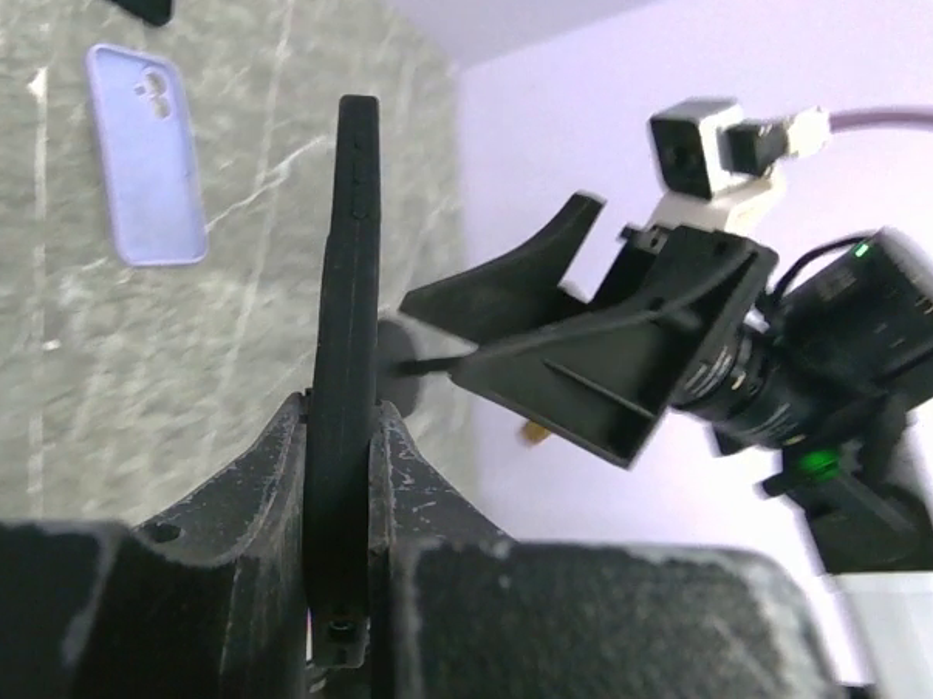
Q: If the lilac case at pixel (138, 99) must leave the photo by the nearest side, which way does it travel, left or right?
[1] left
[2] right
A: 1
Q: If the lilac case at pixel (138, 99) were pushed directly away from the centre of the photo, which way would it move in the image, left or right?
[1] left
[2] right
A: 1
